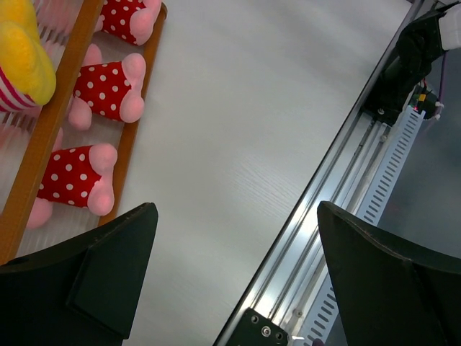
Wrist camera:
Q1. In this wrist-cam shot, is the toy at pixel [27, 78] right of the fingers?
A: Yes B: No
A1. B

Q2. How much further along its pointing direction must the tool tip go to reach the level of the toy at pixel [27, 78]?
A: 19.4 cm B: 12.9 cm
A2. B

